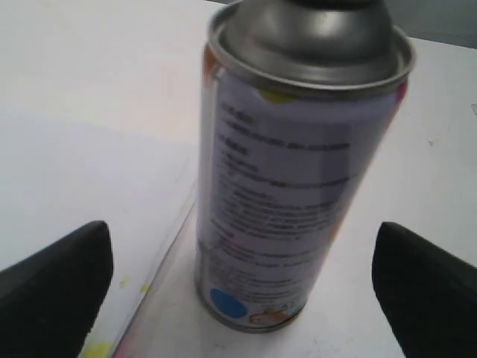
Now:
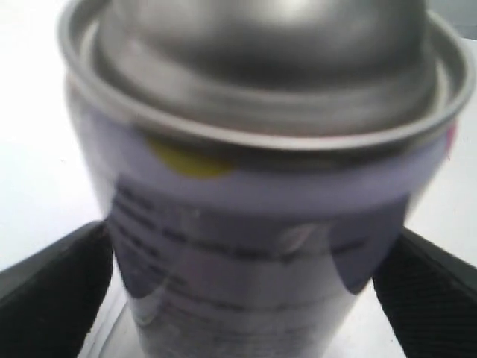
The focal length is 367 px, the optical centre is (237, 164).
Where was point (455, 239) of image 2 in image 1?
[433, 207]
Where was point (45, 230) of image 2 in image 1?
[109, 192]
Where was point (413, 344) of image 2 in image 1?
on the gripper
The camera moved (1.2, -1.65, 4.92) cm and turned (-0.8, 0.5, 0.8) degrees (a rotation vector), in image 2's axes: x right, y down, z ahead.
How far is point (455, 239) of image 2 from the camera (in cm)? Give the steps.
In image 1: (433, 207)
Lens distortion: small
With the camera's turn undone = (433, 207) rotated by (0.8, -0.5, -0.8) degrees = (429, 199)
Parallax in y = 199 - 239 = -40 px
Pixels from centre = 199 - 164 = 35 px
Depth = (focal length * move down - pixels from centre * move ahead) / parallax = (367 * (-1.65) - 35 * 4.92) / (-40) = (-605.55 - 172.2) / (-40) = -777.75 / (-40) = 19.4 cm
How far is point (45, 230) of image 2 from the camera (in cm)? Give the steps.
In image 1: (109, 192)
Lens distortion: small
With the camera's turn undone = (109, 192) rotated by (0.8, -0.5, -0.8) degrees = (106, 189)
Parallax in x = 106 - 45 = 61 px
Pixels from centre = 106 - 237 = -131 px
Depth = (focal length * move right - pixels from centre * move ahead) / parallax = (367 * 1.2 - (-131) * 4.92) / 61 = (440.4 - (-644.52)) / 61 = 1084.92 / 61 = 17.8 cm
